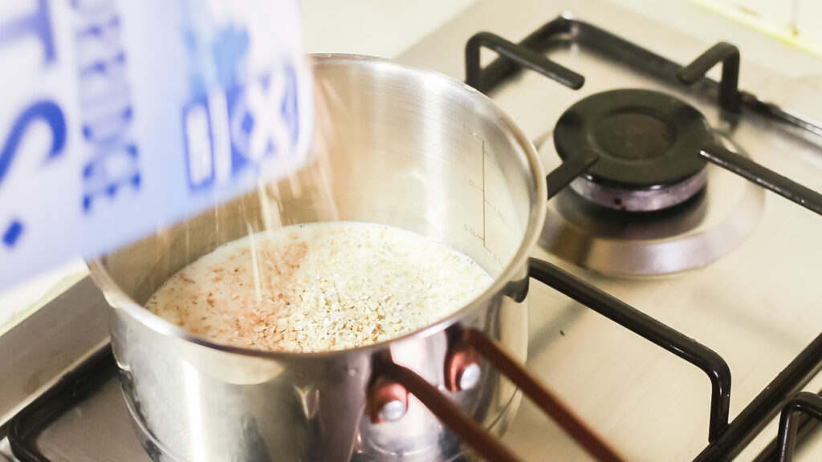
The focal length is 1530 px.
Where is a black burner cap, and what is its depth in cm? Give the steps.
Position in the image: (635, 138)
Opposite edges: (554, 130), (702, 144)
Apparent span = √((702 - 554)² + (144 - 130)²) = 149 px
Real span ≈ 6.9 cm
Depth = focal length × real span / apparent span = 1530 × 6.9 / 149 = 70.9 cm
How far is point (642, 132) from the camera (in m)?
0.709
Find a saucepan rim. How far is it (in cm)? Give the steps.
Position in the image: (420, 333)
Opposite edges: (154, 330), (539, 162)
Apparent span = √((539 - 154)² + (330 - 162)²) = 420 px
Real span ≈ 15.2 cm
Depth = focal length × real span / apparent span = 1530 × 15.2 / 420 = 55.4 cm
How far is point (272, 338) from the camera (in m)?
0.631
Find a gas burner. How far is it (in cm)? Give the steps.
Position in the image: (654, 228)
Opposite edges: (541, 237), (761, 213)
Apparent span = √((761 - 541)² + (237 - 213)²) = 221 px
Real span ≈ 10.0 cm
Depth = focal length × real span / apparent span = 1530 × 10.0 / 221 = 69.2 cm
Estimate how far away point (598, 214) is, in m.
0.694
